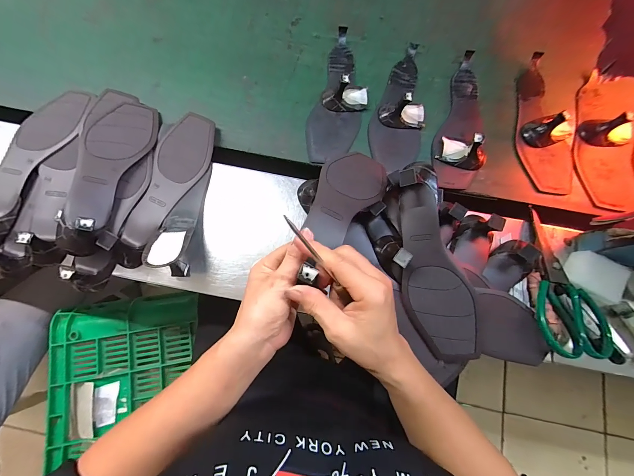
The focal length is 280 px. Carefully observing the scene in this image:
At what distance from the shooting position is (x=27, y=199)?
1.325 feet

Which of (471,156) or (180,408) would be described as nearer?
(180,408)

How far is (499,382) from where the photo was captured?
111.7 cm

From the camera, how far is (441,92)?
19.66 inches

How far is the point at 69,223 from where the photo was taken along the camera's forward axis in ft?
1.168

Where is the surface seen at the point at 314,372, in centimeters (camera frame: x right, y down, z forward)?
(-0.4, 20.5, 43.0)

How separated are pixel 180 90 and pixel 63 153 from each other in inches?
8.07

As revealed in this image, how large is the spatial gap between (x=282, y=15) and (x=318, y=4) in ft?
0.236

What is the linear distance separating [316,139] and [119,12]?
0.455 metres

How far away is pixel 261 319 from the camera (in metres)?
0.260

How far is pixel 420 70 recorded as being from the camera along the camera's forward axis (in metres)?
0.507

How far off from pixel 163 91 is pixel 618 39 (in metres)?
0.709

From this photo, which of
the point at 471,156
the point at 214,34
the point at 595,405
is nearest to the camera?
the point at 471,156

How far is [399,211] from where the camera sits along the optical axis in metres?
0.389

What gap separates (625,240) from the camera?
1.170 ft

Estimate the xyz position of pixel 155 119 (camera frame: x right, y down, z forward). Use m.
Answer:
(-0.265, -0.193, 0.460)

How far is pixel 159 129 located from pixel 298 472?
1.598 feet

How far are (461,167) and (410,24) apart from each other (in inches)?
12.33

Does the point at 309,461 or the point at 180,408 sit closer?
the point at 309,461

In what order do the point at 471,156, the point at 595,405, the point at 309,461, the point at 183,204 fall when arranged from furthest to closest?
the point at 595,405, the point at 471,156, the point at 183,204, the point at 309,461

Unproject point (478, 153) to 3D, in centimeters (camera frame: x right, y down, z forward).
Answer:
(26.6, -13.9, 46.2)

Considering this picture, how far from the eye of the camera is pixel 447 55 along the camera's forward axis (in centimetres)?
52.1
